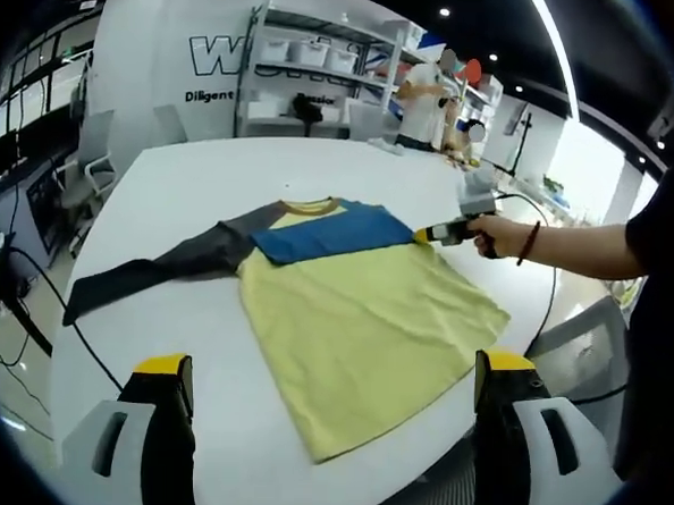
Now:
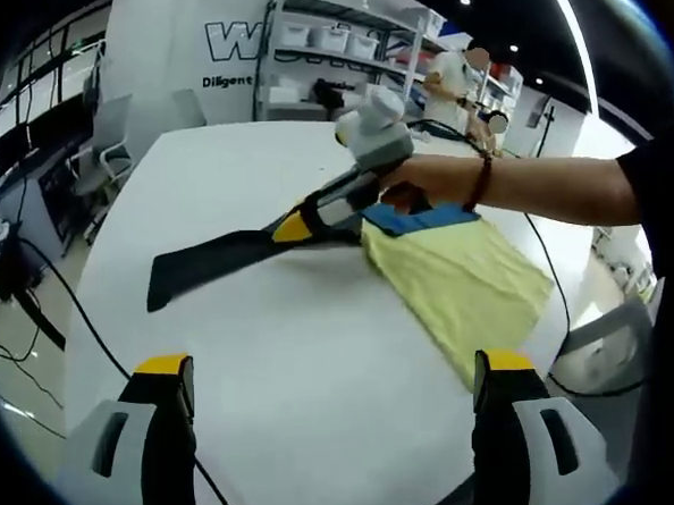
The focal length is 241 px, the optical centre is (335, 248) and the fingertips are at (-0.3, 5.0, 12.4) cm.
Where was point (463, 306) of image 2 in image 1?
[432, 309]
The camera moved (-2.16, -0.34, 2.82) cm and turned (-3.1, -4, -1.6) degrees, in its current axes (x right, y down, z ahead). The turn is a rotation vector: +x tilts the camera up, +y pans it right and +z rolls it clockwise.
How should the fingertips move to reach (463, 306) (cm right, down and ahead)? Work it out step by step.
Same point in image 1: (432, 309)
Lens distortion: too large to triangulate
Depth ≈ 27.6 cm
Right of the camera ≈ 16.6 cm
Down from the camera ≈ 7.7 cm
From the fingertips = (right, down, depth) - fingertips = (16.6, 7.7, 27.6) - (-0.3, 5.0, 12.4) = (16.9, 2.7, 15.2) cm
If I closed now, would that point be between the fingertips? no
